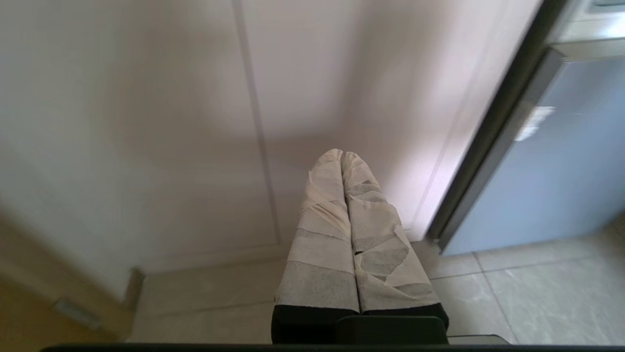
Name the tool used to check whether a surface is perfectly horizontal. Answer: A spirit level
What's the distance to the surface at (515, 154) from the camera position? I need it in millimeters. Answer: Approximately 733 mm.
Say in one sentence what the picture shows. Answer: The picture shows a gripper with tape-wrapped fingers in front of a pale panelled surface and a tiled floor.
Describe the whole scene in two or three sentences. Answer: Two gripper fingers wrapped in whitish tape point forward from a dark base, close together. Behind them is a pale, blurry panelled surface above a light tiled floor. A grey-blue panel stands on the right, and a brown wooden-looking surface is at the lower left.
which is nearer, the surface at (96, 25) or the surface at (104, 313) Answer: The nearer one is the surface at (96, 25).
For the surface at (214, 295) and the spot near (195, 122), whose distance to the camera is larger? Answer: The surface at (214, 295).
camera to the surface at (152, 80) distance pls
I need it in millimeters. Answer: I'd say 550 mm.
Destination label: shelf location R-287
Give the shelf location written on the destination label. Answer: R-287
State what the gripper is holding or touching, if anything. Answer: Nothing; its fingers look closed and empty.
